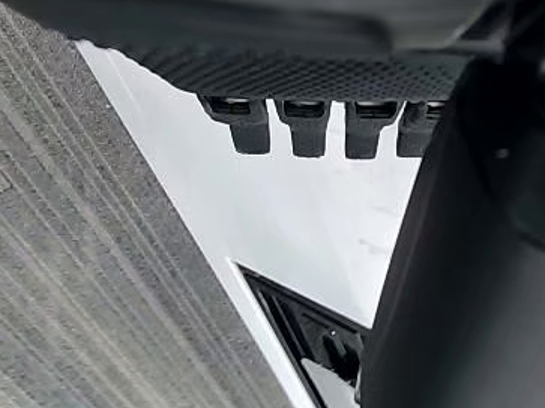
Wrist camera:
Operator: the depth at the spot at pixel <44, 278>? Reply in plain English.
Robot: It's 0.624 m away.
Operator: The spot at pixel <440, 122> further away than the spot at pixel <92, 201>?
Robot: no
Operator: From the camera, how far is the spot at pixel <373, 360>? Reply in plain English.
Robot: Roughly 0.061 m from the viewpoint.
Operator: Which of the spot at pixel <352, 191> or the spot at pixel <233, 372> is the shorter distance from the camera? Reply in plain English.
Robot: The closer one is the spot at pixel <352, 191>.
